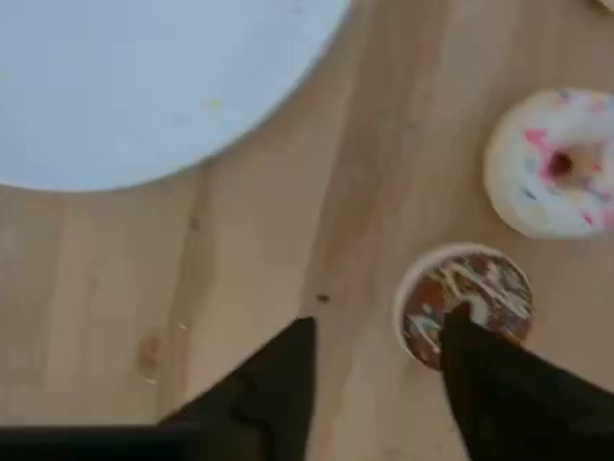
1. Identify whether the end effector should move up or down in the wrist image to point at the tiny white donut at pixel (571, 161).
up
2. Which way, and how far, should the hand shift sideways to be centered on the tiny brown donut at pixel (466, 298)? A rough figure will do.
right 32 mm
3. Which direction, up or down in its own view, must the hand go to point right at the white plate at pixel (99, 68)?
up
